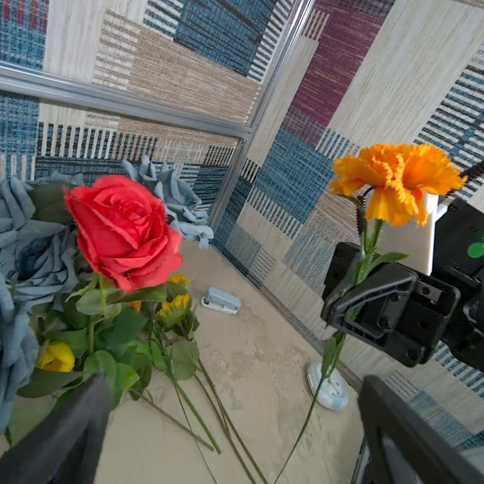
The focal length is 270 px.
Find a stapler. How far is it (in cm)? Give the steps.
Location: (219, 301)
Edges: (206, 296), (238, 308)
Apparent size = sqrt((238 - 206)**2 + (308 - 296)**2) = 34 px
Physical size ~ 9.6 cm
Distance from the camera = focal length * physical size / apparent size = 270 * 9.6 / 34 = 76.2 cm
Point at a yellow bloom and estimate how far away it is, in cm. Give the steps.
Location: (405, 170)
Edges: (397, 226), (398, 145)
Apparent size = sqrt((398 - 397)**2 + (226 - 145)**2) = 81 px
Physical size ~ 4.9 cm
Distance from the camera = focal length * physical size / apparent size = 270 * 4.9 / 81 = 16.3 cm
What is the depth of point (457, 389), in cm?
63.9
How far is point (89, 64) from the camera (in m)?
0.461
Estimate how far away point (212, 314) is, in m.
0.718
